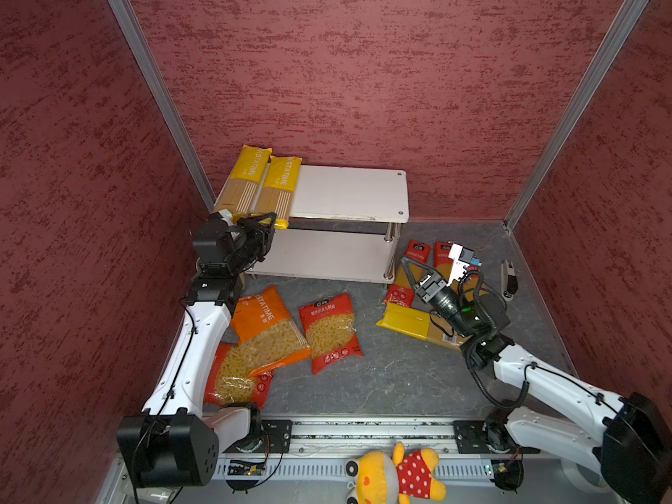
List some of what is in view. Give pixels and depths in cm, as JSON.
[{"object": "small white black device", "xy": [509, 281], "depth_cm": 102.4}]
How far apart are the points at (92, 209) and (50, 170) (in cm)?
10.9
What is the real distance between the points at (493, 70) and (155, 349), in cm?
122.5
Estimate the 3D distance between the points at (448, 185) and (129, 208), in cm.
99.7
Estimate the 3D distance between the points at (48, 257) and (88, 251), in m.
0.09
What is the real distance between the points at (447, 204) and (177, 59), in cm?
98.4
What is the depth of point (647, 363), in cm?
69.5
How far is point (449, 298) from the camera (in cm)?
62.6
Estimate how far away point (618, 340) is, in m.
0.77
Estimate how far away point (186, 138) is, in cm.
97.4
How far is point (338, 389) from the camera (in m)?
0.83
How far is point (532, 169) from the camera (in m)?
1.07
